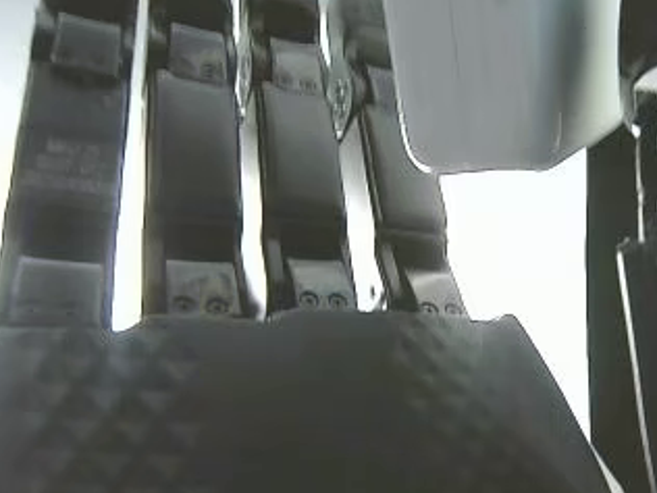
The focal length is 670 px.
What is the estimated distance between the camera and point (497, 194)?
0.519 meters

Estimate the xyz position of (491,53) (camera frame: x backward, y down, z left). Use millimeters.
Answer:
(-97, -29, -24)

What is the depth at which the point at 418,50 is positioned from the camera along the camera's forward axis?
103 millimetres

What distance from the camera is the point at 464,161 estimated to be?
0.335 ft

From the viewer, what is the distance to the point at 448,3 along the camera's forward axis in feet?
0.324

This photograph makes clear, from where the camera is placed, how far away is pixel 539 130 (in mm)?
97

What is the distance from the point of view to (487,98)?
0.324 feet

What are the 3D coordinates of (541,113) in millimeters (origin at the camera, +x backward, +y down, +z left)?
(-96, -20, -32)

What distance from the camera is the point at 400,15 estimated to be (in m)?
0.103

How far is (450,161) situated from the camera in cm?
10.3

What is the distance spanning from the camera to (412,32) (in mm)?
103
